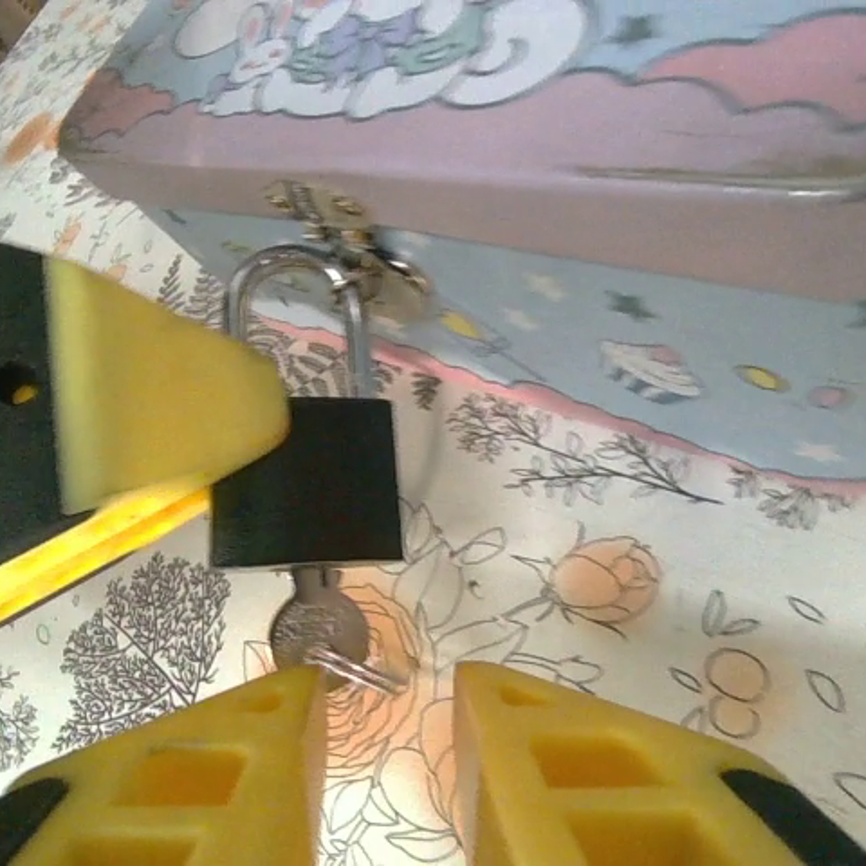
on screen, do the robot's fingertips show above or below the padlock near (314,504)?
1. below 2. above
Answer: 1.
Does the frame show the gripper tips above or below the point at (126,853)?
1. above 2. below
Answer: 1.
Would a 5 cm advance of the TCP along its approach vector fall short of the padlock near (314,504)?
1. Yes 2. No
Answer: 2.
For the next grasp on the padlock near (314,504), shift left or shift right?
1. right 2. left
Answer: 2.
